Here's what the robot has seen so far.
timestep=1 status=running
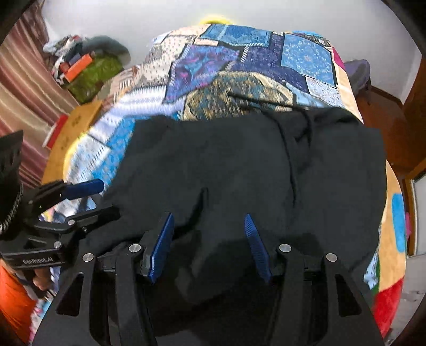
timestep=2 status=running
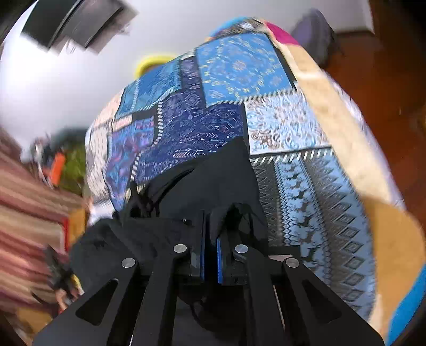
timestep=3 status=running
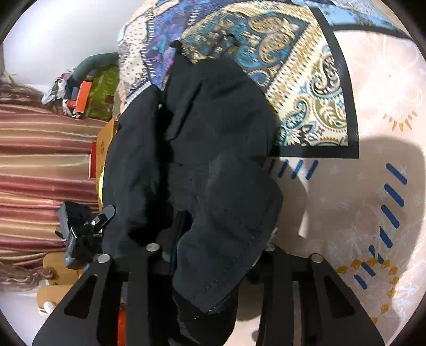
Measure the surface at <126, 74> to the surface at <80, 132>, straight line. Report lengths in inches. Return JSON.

{"value_in": 57.8}

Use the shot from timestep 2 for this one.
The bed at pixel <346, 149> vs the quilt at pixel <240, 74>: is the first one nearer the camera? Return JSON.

{"value": true}

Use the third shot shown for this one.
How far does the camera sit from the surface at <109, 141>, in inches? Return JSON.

{"value_in": 26.0}

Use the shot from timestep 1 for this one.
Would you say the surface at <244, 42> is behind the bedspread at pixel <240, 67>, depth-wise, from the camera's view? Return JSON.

{"value": true}

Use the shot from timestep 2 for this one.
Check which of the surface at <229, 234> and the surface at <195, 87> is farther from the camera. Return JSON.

{"value": "surface at <195, 87>"}

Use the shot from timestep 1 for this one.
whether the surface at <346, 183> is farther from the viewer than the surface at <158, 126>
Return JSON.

{"value": false}

